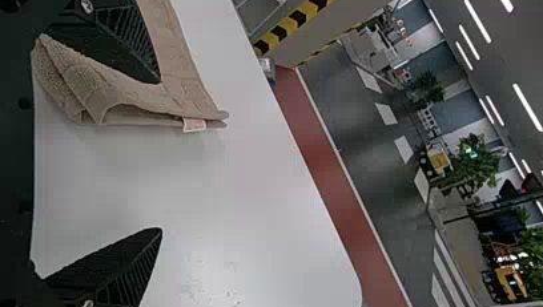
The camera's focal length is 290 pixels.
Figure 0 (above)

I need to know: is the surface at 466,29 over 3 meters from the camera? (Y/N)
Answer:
Y.
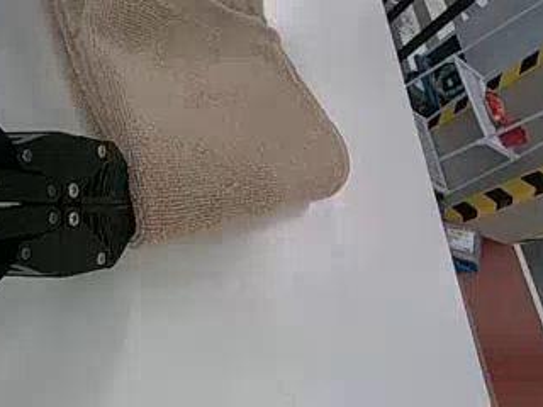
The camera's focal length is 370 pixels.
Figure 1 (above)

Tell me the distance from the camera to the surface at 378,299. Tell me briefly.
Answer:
Estimated at 0.31 meters.
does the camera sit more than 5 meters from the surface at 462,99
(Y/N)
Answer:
N.
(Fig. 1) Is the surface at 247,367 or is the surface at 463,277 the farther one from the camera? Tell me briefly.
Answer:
The surface at 463,277, by depth.
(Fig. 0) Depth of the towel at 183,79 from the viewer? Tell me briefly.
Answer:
The camera is 0.33 meters from the towel at 183,79.
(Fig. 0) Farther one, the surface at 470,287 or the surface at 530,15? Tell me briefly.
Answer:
Probably the surface at 470,287.
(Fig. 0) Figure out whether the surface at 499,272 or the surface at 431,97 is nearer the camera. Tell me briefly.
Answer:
Going with the surface at 499,272.
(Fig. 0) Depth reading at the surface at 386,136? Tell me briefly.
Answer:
That's 5.99 meters.
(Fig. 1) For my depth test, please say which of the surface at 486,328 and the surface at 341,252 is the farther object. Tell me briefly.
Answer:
The surface at 486,328, I'd say.
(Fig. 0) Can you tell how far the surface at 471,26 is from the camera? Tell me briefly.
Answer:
7.35 meters or so.
